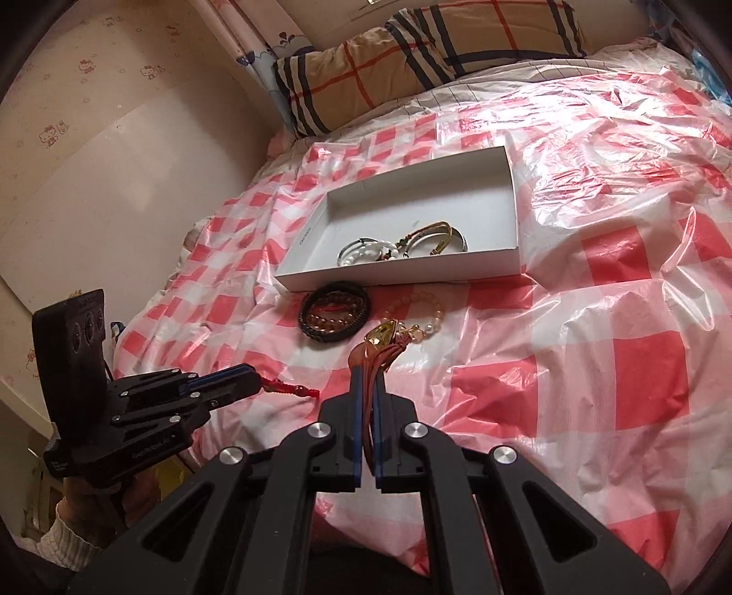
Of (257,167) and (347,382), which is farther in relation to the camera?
(257,167)

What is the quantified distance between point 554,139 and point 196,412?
0.472m

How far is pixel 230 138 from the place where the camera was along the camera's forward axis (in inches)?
38.80

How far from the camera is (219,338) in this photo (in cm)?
38.4

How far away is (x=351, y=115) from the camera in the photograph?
2.802 feet

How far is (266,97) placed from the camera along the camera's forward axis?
1037 mm

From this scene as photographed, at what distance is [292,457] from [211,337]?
16.00 inches

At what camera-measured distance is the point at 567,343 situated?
13.7 cm

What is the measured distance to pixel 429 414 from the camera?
0.160 m

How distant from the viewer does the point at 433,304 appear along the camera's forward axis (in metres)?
0.243

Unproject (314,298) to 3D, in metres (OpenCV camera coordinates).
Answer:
(-0.061, -0.010, 0.318)

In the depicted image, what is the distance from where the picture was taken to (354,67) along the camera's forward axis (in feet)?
2.367

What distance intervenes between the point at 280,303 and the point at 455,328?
245 millimetres

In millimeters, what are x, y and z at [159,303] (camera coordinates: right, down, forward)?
(-568, -11, 615)

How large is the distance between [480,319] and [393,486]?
0.163 metres

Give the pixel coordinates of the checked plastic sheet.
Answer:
[617, 151]

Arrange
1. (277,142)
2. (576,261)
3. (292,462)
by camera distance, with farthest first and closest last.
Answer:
(277,142), (576,261), (292,462)

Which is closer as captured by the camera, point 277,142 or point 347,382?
point 347,382
